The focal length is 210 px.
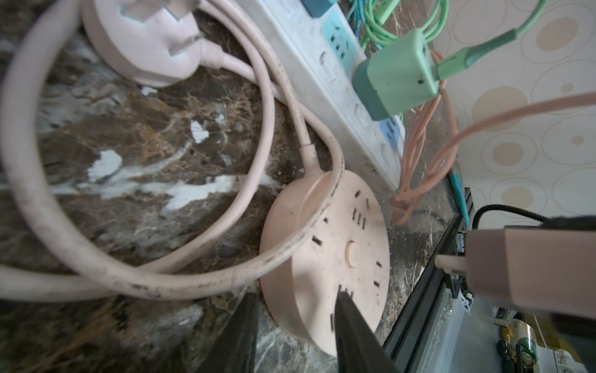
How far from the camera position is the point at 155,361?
0.264ft

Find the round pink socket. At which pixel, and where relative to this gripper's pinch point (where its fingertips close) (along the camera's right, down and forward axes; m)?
(325,255), offset (0.017, -0.017, 0.017)

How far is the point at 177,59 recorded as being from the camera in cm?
8.5

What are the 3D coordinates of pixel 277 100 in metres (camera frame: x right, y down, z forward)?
(-0.012, -0.054, 0.142)

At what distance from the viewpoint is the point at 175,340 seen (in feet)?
0.282

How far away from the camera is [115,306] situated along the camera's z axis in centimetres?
7.5

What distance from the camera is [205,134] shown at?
106 millimetres

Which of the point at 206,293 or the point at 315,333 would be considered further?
the point at 315,333

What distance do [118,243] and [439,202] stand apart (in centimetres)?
44.5

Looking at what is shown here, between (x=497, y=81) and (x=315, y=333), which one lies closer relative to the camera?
(x=315, y=333)

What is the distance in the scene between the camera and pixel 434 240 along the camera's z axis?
32.9cm

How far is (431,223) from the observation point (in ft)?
1.089

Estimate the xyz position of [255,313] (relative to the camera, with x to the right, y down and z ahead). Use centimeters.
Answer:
(-1.7, 5.0, 8.8)

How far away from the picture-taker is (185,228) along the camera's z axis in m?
0.094

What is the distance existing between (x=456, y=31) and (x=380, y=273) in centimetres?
72.5

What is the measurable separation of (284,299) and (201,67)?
118 mm

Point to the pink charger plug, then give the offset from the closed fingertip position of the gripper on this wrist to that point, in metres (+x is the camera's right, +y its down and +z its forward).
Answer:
[532, 268], offset (0.086, -0.023, -0.019)

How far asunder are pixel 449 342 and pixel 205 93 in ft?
1.342
